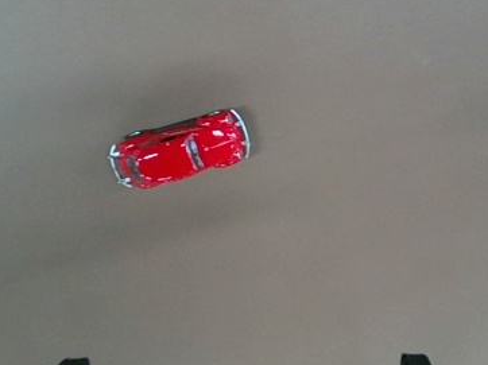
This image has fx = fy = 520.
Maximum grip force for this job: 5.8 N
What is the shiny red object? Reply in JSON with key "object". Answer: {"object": "toy car"}
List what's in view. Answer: Toy car, plain surface, two dark gripper tips
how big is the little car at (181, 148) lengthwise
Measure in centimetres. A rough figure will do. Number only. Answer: 12
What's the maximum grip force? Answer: 5.8 N
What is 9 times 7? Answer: 63
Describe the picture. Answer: A shiny red toy car sits on a plain grey-brown surface, seen from above, with two dark tips at the bottom edge.
